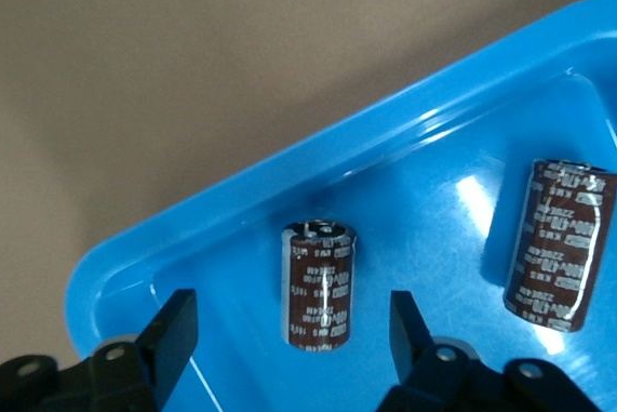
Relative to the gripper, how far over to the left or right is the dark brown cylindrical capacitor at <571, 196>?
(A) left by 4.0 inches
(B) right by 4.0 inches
(B) right by 4.0 inches

